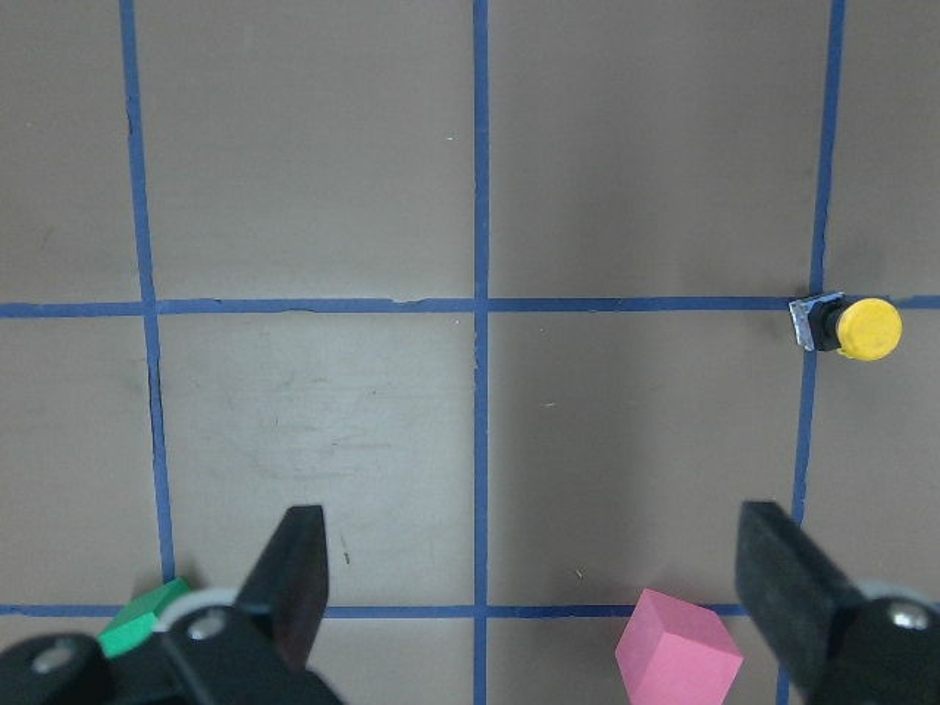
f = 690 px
how much further does the gripper need to advance to be level with the pink cube
Report lengths in inches. No need to be exact.
Approx. 11 in
alignment move for the pink cube in inches? No need to be exact.
Right by 5 in; down by 9 in
